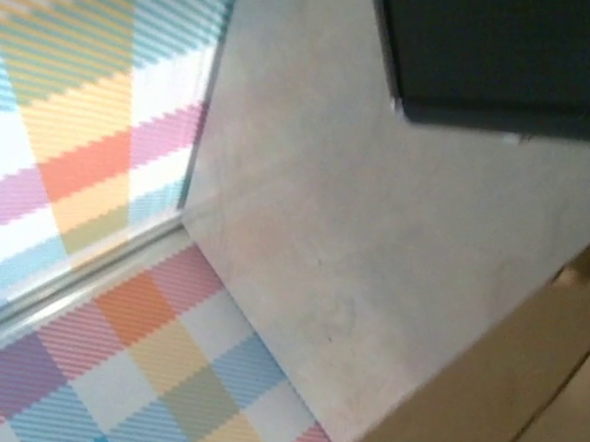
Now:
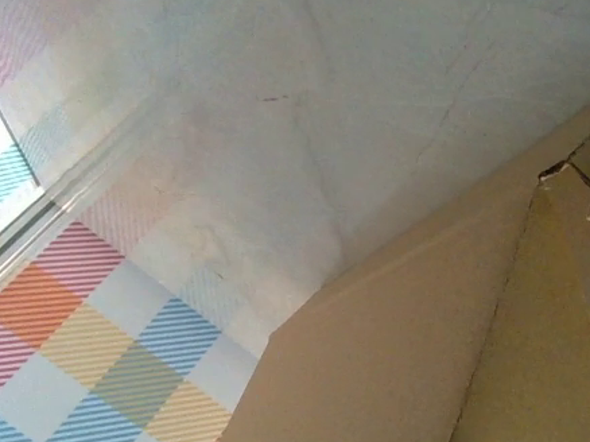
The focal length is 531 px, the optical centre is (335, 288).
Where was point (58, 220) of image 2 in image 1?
[178, 241]
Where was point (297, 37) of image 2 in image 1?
[535, 227]
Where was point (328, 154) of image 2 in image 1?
[510, 297]
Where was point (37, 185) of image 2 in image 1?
[179, 208]
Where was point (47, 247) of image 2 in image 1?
[161, 261]
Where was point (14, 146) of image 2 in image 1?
[183, 179]
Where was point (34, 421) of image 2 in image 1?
[104, 409]
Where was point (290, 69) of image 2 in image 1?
[515, 240]
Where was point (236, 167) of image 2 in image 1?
[416, 275]
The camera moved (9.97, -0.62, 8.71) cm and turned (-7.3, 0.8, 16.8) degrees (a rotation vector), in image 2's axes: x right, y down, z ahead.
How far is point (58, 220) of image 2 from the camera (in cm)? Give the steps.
Match in image 1: (178, 241)
Lens distortion: small
With the camera's turn undone = (178, 241) rotated by (7.3, -0.8, -16.8) degrees = (151, 222)
Shift in x = 151 - 58 = 93 px
Pixels from centre = 151 - 335 = -184 px
Depth = (focal length * move right - pixels from centre * move ahead) / shift = (531 * 9.97 - (-184) * 8.71) / 93 = (5294.07 - (-1602.64)) / 93 = 6896.71 / 93 = 74.2 cm
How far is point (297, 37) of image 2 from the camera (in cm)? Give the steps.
Match in image 1: (535, 227)
Lens distortion: small
With the camera's turn undone = (535, 227) rotated by (7.3, -0.8, -16.8) degrees = (496, 102)
Shift in x = 496 - 297 = 199 px
Pixels from centre = 496 - 335 = 161 px
Depth = (focal length * move right - pixels from centre * move ahead) / shift = (531 * 9.97 - 161 * 8.71) / 199 = (5294.07 - 1402.31) / 199 = 3891.76 / 199 = 19.6 cm
